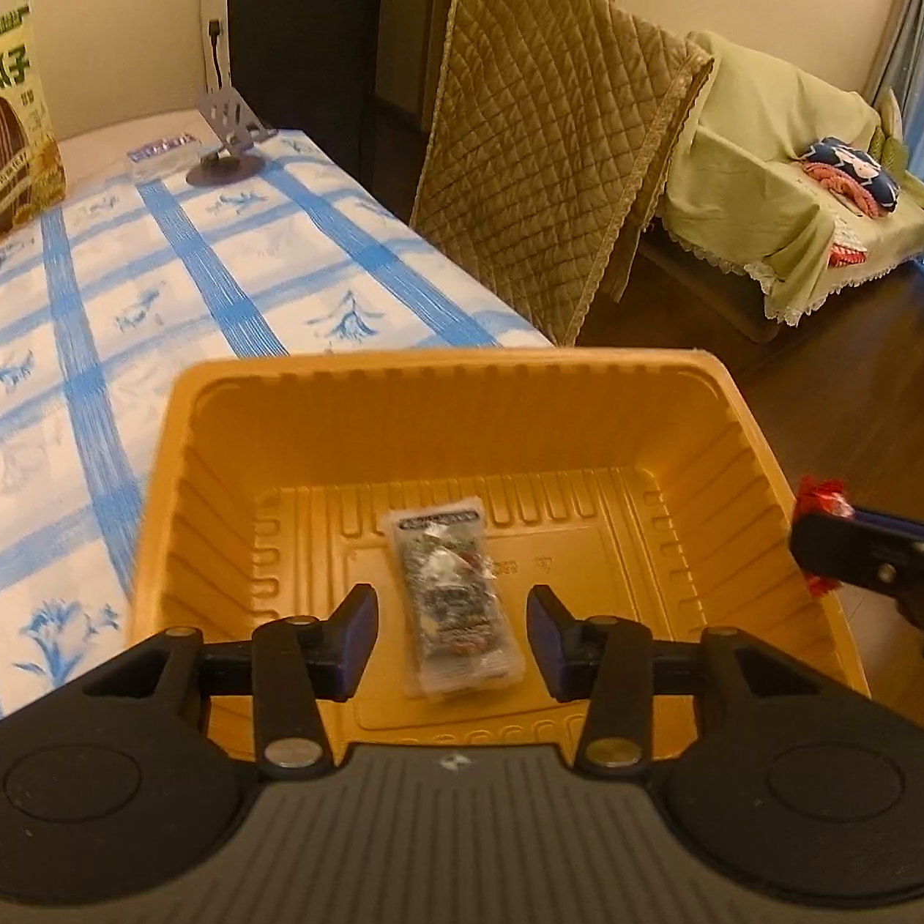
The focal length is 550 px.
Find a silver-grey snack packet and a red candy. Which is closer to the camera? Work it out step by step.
Silver-grey snack packet: pixel (452, 595), depth ≈ 22.1 cm
Red candy: pixel (820, 498), depth ≈ 14.9 cm
Compare the depths: 14.9 < 22.1
Answer: red candy
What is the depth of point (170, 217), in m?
0.429
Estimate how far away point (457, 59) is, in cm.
71.1
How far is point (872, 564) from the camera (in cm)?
12.6
